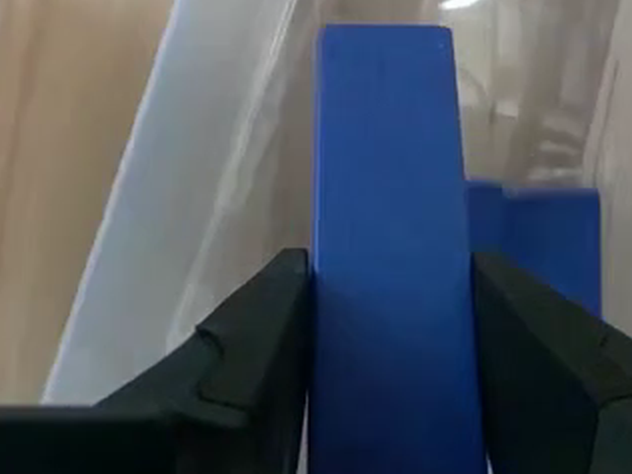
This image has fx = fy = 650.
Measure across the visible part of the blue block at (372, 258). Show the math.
Real size ~ 2.4 cm
Edges: (313, 258), (469, 258)
Size in pixels = 469 - 313 = 156 px
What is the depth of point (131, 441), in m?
0.035
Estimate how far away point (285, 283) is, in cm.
9.0
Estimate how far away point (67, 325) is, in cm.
18.6
